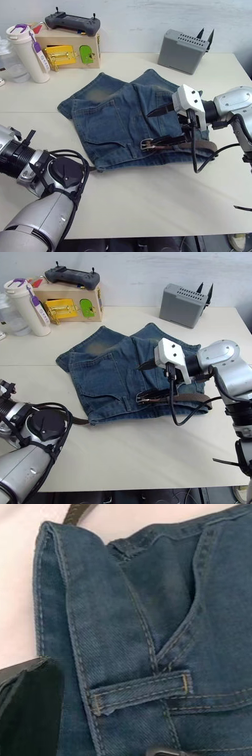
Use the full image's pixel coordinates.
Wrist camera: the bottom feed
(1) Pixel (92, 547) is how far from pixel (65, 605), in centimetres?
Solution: 4.5 centimetres
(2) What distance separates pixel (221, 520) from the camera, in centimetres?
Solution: 29.3 centimetres
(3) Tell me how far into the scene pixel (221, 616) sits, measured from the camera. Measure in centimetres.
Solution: 24.4 centimetres
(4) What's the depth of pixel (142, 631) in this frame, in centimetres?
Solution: 22.6 centimetres
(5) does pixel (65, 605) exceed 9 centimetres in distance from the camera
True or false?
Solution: True
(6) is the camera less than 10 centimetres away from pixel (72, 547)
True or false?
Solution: False
